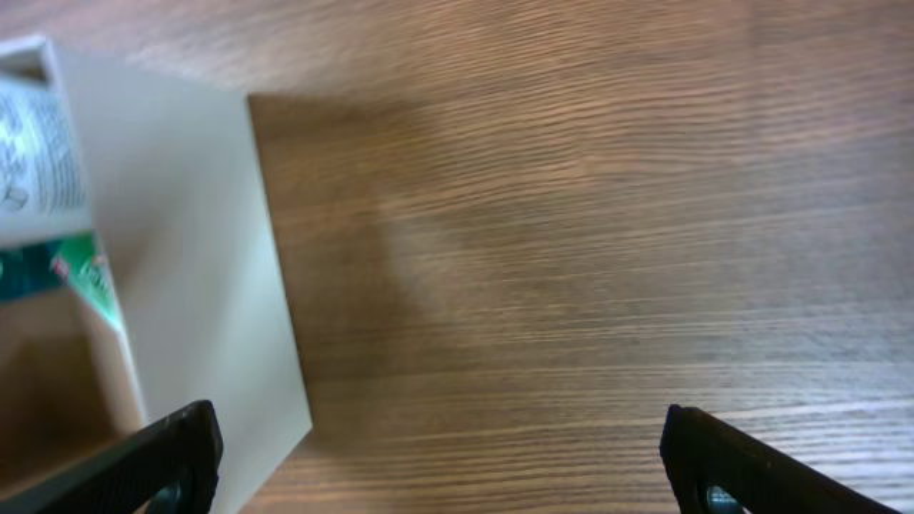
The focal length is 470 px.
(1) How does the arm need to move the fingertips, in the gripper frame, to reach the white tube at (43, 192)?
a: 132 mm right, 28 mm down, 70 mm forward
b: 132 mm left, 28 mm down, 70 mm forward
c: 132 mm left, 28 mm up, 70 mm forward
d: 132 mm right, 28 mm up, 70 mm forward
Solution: c
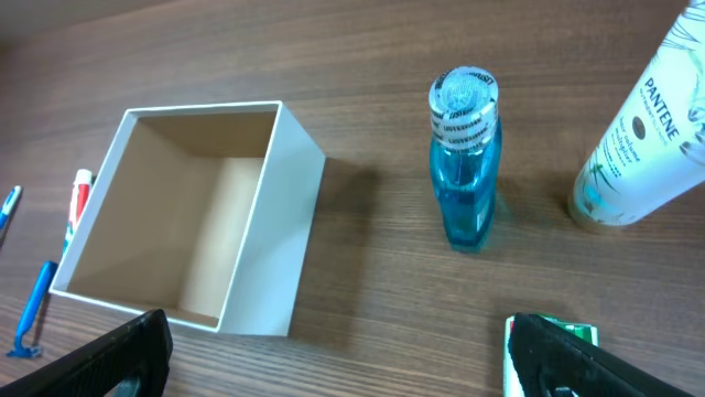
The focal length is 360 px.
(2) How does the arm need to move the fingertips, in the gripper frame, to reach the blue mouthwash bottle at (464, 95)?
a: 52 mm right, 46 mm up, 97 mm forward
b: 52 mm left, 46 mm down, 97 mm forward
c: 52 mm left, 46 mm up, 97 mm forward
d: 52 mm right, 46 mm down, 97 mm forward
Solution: a
